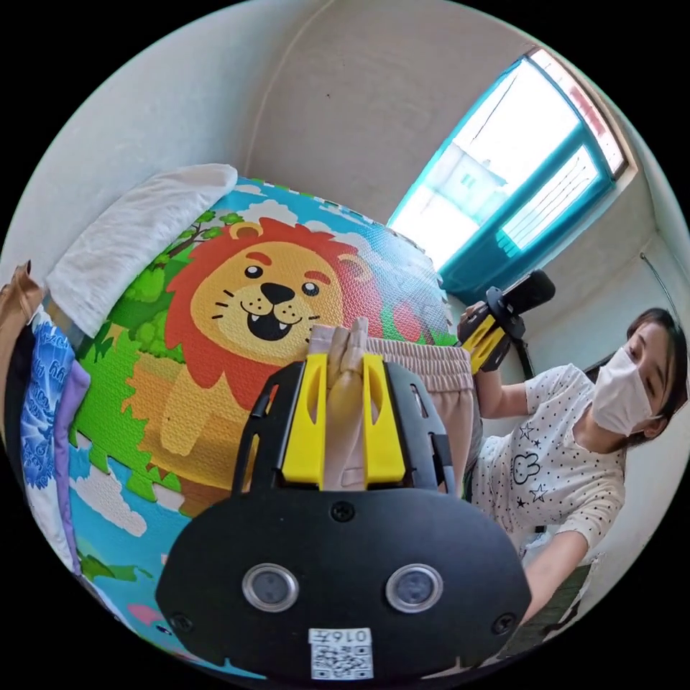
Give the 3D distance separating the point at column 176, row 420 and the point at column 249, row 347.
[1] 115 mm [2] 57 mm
1
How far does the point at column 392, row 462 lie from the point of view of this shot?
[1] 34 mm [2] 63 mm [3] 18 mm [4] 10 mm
2
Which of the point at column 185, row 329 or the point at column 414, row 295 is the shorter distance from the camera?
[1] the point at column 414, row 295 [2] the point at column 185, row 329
2
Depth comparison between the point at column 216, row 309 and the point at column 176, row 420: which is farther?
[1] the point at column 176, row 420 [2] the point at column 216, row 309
2
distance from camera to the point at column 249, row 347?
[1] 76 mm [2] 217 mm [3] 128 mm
2
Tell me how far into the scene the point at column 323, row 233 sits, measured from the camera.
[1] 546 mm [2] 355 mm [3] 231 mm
2
